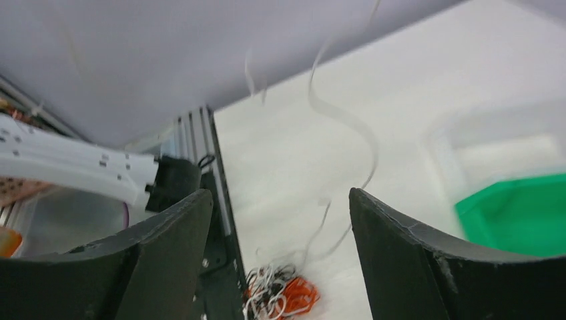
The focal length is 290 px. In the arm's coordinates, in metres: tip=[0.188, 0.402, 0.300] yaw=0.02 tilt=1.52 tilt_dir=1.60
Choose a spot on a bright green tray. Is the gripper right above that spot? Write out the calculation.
Bright green tray: pixel (512, 215)
Going straight down, the gripper lands at: (345, 300)
Gap right in the image ≈ 0.231 m
Gap up in the image ≈ 0.088 m
Image right, in the arm's axes = (cos(yaw), sin(yaw)) = (cos(0.02), sin(0.02)) = (1.000, 0.020)
Image up, in the arm's axes = (-sin(yaw), cos(yaw)) = (-0.020, 1.000)
Move = gap right · image right + gap up · image up = 0.231 · (1.000, 0.020) + 0.088 · (-0.020, 1.000) = (0.229, 0.093) m
Target = tip + move = (0.188, 0.402) + (0.229, 0.093) = (0.417, 0.495) m
Distance to move = √(0.229² + 0.093²) = 0.247 m
Lined up (within 0.02 m)? 0.247 ≥ 0.02, so no
